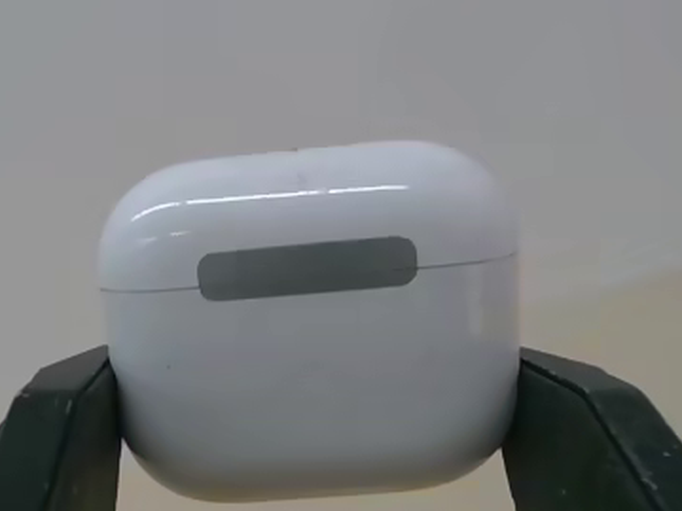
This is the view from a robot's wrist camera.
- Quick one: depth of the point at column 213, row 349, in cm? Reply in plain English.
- The point at column 213, row 349 sits about 8.5 cm away.
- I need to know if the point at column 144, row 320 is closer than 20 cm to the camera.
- yes
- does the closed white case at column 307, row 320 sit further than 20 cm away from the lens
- no
